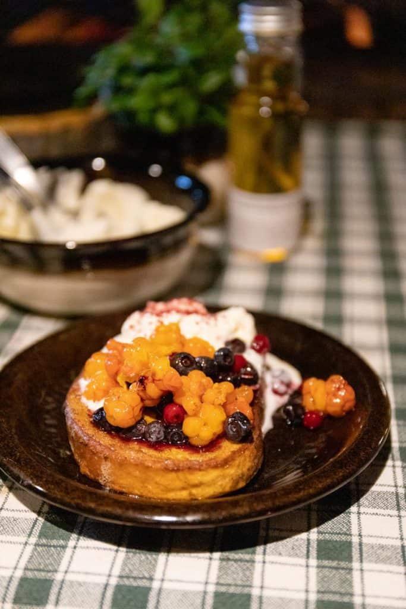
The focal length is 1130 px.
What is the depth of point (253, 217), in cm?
79.1
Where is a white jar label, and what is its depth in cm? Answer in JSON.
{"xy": [263, 220], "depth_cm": 79.1}
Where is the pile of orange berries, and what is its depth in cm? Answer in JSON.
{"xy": [157, 379], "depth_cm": 51.6}
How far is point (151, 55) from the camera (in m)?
0.783
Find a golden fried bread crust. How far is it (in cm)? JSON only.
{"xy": [159, 461], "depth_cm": 50.8}
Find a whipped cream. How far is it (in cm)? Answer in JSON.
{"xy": [214, 336], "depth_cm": 57.5}
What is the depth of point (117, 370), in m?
0.540
